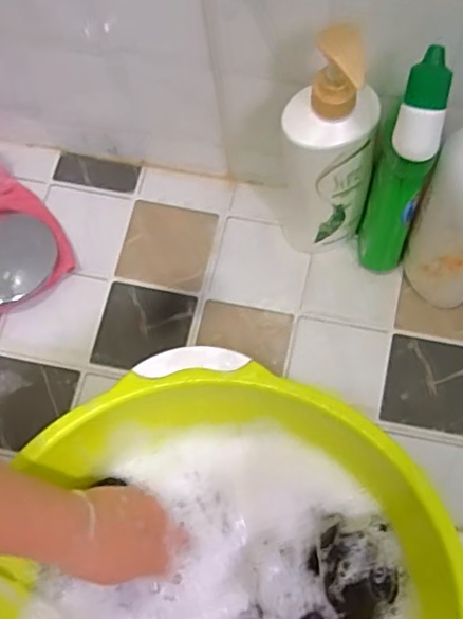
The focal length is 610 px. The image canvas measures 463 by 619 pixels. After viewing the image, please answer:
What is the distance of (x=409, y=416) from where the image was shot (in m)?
0.59

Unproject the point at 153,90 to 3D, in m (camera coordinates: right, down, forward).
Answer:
(-0.071, -0.202, 0.628)

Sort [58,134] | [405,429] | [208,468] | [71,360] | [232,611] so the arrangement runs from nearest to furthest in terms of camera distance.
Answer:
[232,611] → [208,468] → [405,429] → [71,360] → [58,134]

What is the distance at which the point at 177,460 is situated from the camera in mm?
539

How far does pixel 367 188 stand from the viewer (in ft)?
1.95

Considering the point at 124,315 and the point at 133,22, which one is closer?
the point at 133,22

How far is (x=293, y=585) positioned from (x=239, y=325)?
272mm

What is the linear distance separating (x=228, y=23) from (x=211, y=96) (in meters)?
0.09

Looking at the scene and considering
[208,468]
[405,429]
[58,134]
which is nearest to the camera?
[208,468]

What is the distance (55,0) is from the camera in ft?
1.87

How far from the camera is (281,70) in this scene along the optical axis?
1.805ft

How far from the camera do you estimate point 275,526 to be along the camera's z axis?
50.5 centimetres

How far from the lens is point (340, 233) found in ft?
2.11

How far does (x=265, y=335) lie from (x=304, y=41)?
0.877 feet

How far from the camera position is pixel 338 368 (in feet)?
2.04

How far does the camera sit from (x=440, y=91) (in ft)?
1.50

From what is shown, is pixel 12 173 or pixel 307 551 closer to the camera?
pixel 307 551

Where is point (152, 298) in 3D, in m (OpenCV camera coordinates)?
(-0.082, -0.007, 0.670)

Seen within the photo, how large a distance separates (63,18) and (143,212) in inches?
7.69

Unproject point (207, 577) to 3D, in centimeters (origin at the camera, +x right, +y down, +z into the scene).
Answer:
(-2.0, 22.8, 49.5)

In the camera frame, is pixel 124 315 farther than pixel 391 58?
Yes

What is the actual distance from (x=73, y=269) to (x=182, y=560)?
0.34 metres

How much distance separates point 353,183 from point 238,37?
15.2 cm
